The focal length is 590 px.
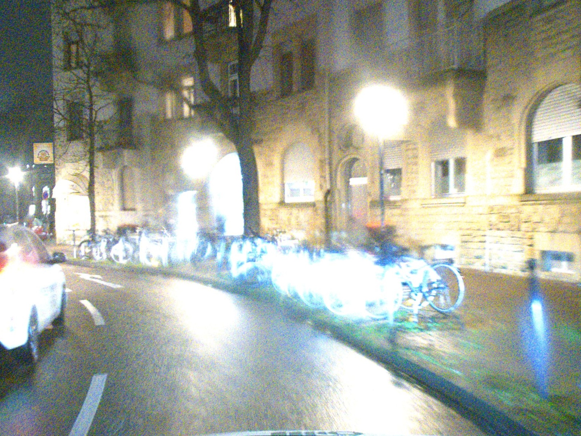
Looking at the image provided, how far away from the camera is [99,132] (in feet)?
80.2

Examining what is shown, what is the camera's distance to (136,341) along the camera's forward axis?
7.34m

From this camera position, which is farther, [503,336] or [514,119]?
[514,119]

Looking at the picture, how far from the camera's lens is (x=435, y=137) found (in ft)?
50.3

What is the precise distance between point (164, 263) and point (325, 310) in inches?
383

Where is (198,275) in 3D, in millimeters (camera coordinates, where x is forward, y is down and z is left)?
(15131, 1408, 2372)

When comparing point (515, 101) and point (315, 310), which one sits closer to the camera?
point (315, 310)

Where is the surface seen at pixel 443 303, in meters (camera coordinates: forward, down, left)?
(8.88, 1.24, -2.31)

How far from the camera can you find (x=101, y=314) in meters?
9.47

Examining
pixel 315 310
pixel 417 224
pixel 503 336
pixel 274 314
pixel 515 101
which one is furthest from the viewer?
pixel 417 224

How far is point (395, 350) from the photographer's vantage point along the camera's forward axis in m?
6.54

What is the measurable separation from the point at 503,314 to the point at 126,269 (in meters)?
12.6

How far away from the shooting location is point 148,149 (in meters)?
27.0

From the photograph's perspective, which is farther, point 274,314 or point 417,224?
point 417,224

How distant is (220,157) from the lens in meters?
23.8

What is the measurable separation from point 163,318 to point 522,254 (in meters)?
7.50

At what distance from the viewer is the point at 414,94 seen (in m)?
14.4

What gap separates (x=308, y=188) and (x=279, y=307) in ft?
39.6

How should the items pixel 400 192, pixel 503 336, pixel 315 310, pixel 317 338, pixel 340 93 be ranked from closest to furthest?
pixel 503 336, pixel 317 338, pixel 315 310, pixel 400 192, pixel 340 93

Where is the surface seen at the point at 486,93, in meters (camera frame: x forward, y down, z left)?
(13.51, -2.72, -4.52)

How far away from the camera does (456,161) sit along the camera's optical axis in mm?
15148

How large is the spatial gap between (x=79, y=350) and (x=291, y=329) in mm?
2782

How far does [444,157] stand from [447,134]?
587 millimetres
